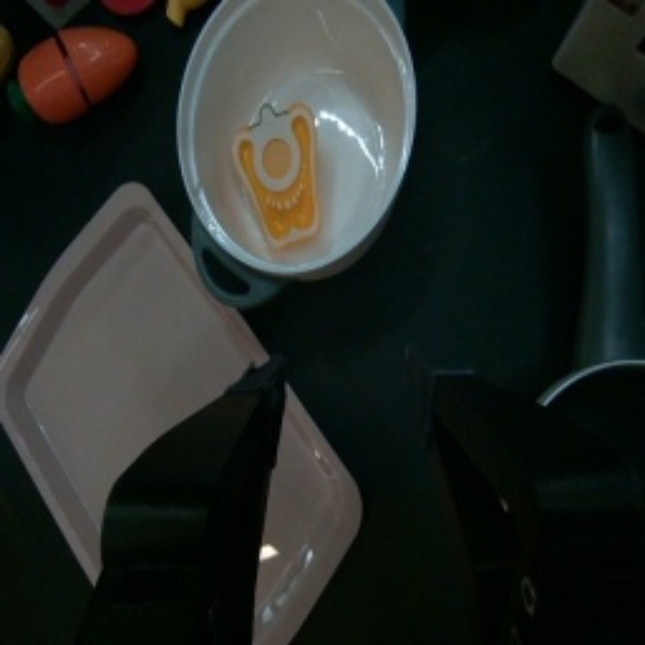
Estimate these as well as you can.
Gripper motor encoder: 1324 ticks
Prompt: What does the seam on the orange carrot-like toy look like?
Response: A dark line runs across it, as if it were split into two pieces.

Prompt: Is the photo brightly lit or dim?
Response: The photo is dim, with much of the surface and the gripper in deep shadow.

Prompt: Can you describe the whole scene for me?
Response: Two black gripper fingers reach over a dark surface holding toy-like kitchen items. There is a pale pink tray on the left, a pot with a white interior holding an orange and white object at the top, and part of a pan with a dark handle on the right. An orange carrot-like toy and a few other colourful items sit along the top edge.

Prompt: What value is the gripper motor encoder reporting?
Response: The gripper motor encoder reads 1324 ticks.

Prompt: Looking at this photo, what's the depth of the spot at pixel x=522, y=505?
Response: That's 7.7 centimetres.

Prompt: How long would a straight line from the spot at pixel x=273, y=545 to the pink tray at pixel x=127, y=331 be?
Response: Approximately 12.9 centimetres.

